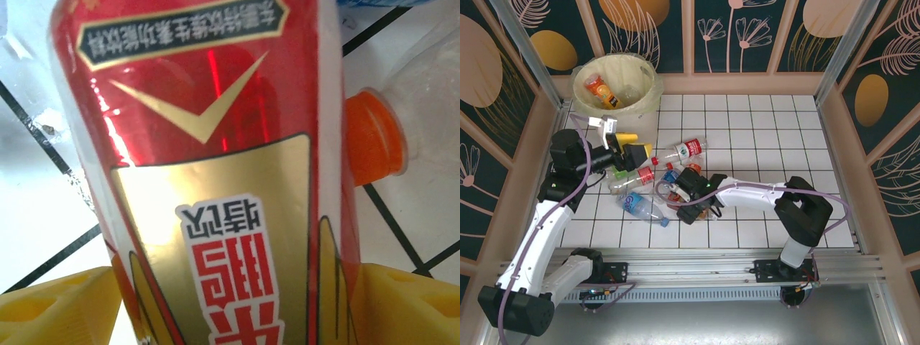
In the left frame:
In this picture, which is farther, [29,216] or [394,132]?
[29,216]

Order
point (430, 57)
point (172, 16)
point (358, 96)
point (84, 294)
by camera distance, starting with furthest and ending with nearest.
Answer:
point (430, 57) → point (358, 96) → point (84, 294) → point (172, 16)

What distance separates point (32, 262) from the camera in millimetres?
122

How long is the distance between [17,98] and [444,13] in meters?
0.175

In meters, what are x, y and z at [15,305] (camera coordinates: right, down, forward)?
(-0.052, 0.032, 0.069)

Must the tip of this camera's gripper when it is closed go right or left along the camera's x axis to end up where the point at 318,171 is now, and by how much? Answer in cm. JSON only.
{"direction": "right", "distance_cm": 1.7}

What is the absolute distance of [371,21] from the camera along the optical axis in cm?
11.3

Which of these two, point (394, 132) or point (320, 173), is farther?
point (394, 132)

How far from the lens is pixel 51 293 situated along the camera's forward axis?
0.235 feet

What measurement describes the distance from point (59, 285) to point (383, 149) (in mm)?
102

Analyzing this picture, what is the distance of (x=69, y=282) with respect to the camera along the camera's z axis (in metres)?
0.078

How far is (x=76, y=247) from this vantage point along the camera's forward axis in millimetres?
121

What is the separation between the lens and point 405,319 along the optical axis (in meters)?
0.067

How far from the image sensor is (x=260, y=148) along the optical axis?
0.055 metres

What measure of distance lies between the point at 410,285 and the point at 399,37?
0.317 ft

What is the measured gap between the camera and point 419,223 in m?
0.124

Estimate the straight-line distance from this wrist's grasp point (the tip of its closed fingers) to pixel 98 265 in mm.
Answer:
66

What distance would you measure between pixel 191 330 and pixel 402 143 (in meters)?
0.080

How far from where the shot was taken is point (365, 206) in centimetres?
12.2

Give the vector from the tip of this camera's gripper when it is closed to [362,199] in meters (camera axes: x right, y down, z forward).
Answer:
(0.055, -0.024, 0.028)

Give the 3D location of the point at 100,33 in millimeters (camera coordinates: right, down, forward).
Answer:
(-24, -26, 51)

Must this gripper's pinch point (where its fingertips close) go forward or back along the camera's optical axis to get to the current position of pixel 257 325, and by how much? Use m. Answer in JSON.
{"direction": "back", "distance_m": 0.033}

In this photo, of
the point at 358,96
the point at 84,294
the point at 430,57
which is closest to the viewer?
the point at 84,294

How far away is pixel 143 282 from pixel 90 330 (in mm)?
31

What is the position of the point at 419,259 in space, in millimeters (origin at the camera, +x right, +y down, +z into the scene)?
(85, 37, 125)

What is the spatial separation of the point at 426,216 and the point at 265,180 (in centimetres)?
10.6
